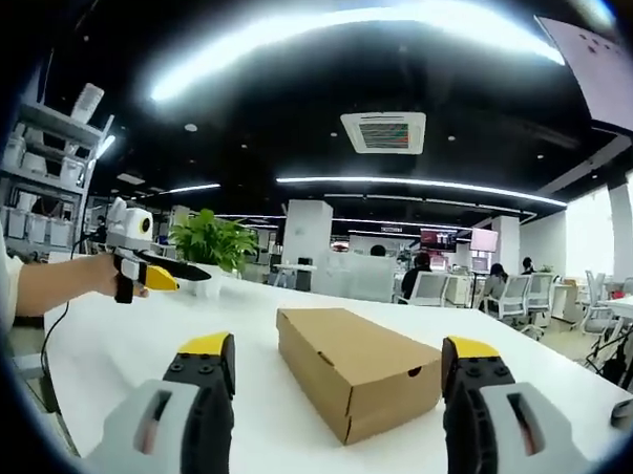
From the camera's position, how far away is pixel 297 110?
2381 mm

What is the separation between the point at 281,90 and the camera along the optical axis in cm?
204.6

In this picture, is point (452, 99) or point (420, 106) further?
point (420, 106)

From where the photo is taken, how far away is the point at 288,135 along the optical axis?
115.47 inches

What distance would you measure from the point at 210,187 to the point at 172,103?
2994mm

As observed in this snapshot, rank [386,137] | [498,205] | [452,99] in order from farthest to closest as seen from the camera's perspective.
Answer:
[498,205] → [386,137] → [452,99]

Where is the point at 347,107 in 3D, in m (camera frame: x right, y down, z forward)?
(0.344, -1.512, 2.231)

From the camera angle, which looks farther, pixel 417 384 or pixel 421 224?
pixel 421 224

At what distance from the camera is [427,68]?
4.637ft

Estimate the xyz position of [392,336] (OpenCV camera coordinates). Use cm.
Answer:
(11.7, 15.6, 30.6)

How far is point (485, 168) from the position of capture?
9.010ft

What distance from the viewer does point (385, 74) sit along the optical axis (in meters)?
1.639

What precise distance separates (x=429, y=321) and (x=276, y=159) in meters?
3.572

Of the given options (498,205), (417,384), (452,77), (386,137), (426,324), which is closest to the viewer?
(417,384)

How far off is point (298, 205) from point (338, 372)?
16.425 ft

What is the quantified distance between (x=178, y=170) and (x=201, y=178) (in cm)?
60.2

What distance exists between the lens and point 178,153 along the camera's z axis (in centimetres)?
341.9

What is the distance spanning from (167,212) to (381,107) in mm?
5698

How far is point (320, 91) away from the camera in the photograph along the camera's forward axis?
6.650 ft

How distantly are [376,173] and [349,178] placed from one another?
56.5 centimetres

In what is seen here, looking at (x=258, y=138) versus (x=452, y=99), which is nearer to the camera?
(x=452, y=99)

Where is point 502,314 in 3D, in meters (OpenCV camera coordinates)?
(2.270, 0.956, 1.869)

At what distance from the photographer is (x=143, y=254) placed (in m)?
0.277
